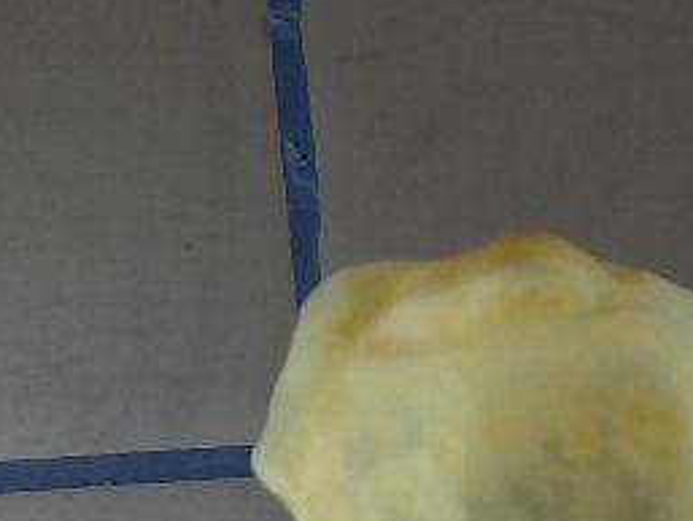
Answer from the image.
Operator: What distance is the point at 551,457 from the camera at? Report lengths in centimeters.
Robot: 16 centimeters, roughly.
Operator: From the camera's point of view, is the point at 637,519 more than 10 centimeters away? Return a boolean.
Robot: True
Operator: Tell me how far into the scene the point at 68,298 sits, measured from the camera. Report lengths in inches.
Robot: Looks like 16 inches.
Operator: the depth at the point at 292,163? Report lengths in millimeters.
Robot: Somewhere near 383 millimeters.
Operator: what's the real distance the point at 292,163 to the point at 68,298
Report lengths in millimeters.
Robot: Close to 81 millimeters.
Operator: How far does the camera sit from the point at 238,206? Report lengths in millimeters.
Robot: 386 millimeters, roughly.
